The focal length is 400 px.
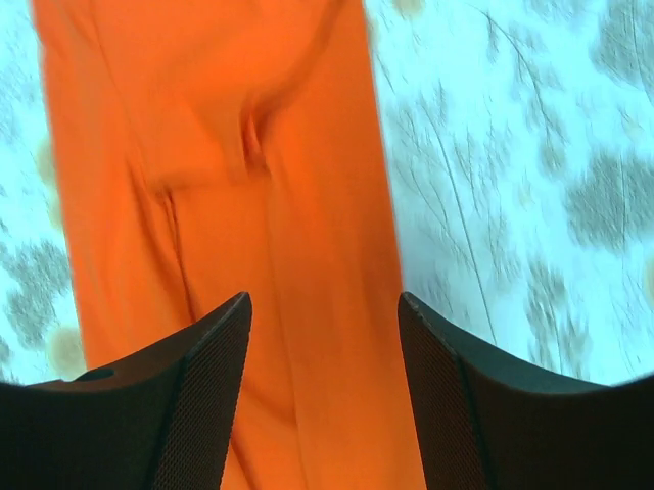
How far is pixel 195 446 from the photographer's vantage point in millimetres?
89

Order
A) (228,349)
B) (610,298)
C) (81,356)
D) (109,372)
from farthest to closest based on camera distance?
(81,356) → (610,298) → (228,349) → (109,372)

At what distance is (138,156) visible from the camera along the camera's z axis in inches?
11.31

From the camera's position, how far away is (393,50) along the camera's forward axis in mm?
256

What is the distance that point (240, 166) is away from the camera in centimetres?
27.2

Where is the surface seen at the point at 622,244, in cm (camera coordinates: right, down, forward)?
(17.3, -0.3, 23.3)

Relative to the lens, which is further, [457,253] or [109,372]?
[457,253]

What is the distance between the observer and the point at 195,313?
281mm

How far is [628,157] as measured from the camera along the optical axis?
23.2 centimetres

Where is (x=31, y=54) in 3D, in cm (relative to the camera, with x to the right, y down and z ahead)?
(-23.0, -15.1, 30.8)

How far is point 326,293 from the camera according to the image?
263 millimetres

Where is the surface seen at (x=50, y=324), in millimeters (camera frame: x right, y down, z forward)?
(-214, 58, 307)

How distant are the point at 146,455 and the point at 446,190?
0.735 ft

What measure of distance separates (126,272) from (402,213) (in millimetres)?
201

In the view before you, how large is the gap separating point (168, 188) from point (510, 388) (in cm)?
27.0

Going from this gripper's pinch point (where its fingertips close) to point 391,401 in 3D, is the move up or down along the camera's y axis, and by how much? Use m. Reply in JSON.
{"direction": "down", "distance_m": 0.078}

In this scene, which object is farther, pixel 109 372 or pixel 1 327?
pixel 1 327

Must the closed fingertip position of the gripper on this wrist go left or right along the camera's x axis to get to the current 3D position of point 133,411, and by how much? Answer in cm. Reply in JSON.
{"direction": "left", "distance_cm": 2.9}

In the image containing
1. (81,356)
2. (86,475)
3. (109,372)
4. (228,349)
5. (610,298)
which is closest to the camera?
(86,475)

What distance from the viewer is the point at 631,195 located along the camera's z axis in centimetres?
23.2

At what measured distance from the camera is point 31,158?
309mm

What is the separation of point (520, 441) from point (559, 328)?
0.711 feet

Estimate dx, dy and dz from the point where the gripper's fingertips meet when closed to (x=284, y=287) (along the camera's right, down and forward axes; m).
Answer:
(-0.027, 0.006, 0.118)

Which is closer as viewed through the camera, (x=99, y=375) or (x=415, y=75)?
(x=99, y=375)

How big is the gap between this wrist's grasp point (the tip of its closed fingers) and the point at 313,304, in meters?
0.116

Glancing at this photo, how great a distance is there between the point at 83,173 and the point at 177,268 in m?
0.106

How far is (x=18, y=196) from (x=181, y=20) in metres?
0.187
